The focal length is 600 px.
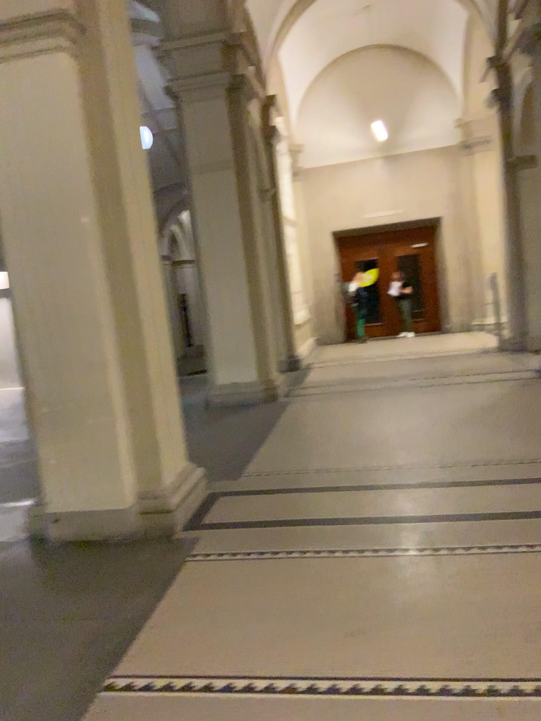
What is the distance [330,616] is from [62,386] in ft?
7.13

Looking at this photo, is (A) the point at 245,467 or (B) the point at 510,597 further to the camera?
(A) the point at 245,467

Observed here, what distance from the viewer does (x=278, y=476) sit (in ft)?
15.5

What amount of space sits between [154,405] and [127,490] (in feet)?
1.96

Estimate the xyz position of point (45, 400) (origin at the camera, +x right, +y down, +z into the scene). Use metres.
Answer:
(-1.45, 0.27, 3.86)

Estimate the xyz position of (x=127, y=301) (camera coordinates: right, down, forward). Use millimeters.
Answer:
(-948, -373, 3951)

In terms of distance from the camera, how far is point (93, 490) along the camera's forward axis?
12.8ft

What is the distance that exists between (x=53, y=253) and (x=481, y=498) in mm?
3115

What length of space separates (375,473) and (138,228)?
8.11 feet

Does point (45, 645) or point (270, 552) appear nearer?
point (45, 645)

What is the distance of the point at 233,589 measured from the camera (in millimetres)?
3057

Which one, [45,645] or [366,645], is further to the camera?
[45,645]

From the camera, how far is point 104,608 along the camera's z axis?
3043mm

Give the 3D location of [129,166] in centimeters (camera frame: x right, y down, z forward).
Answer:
(-91, -124, 388)

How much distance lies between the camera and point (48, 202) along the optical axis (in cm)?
368

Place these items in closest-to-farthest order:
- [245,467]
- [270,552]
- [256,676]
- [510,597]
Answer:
1. [256,676]
2. [510,597]
3. [270,552]
4. [245,467]

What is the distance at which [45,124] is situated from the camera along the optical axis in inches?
143

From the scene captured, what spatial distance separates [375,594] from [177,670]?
977 millimetres

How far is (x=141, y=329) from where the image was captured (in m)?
4.05

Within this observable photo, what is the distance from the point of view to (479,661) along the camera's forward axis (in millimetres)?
2287

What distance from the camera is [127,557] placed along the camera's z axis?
3621mm

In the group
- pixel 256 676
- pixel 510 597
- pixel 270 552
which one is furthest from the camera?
pixel 270 552

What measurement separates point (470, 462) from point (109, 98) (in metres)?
3.58
